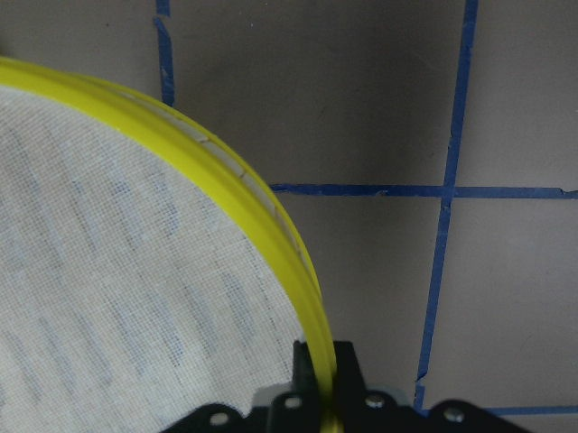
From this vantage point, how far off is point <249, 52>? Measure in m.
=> 0.325 metres
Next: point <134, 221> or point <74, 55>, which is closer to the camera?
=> Point <134, 221>
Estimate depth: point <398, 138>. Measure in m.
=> 0.350 metres
